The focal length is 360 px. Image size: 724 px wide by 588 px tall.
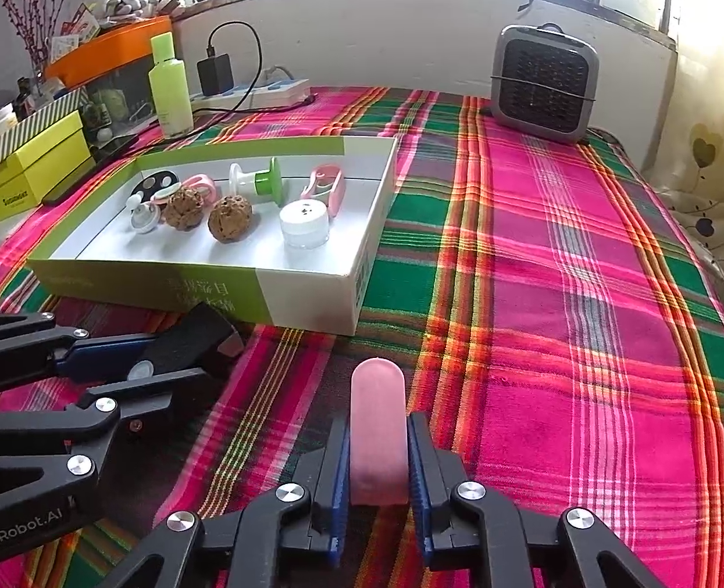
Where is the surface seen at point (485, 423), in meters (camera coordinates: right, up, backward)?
(0.047, -0.048, -0.123)

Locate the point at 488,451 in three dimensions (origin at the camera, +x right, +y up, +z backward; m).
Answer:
(0.046, -0.056, -0.115)

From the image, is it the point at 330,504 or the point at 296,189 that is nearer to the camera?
the point at 330,504

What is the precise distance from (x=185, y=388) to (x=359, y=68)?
61.9 cm

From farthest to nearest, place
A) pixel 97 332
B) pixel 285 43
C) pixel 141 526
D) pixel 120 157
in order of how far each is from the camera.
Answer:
pixel 285 43 > pixel 120 157 > pixel 97 332 > pixel 141 526

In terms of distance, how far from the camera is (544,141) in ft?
1.126

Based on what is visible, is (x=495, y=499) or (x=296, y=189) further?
(x=296, y=189)

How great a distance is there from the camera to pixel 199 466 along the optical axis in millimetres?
115

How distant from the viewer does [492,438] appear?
0.388 feet

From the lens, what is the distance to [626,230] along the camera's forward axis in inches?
8.52

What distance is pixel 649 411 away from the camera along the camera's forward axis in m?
0.116

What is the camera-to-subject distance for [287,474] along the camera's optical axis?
113 mm

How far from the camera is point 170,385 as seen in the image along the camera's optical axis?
112mm

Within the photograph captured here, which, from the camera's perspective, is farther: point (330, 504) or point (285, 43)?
point (285, 43)

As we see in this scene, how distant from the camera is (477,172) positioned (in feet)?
0.867

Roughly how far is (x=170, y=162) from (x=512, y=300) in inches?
11.45

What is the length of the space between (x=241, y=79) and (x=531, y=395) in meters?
0.736

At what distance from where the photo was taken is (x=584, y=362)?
13.9 centimetres

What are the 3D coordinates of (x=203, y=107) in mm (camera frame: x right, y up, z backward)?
(-244, 295, -464)

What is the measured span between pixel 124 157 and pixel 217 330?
0.420m

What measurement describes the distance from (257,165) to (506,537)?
0.907 ft

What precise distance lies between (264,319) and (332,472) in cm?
9.0

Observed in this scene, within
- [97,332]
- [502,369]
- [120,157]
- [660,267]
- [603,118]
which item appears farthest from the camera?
[603,118]
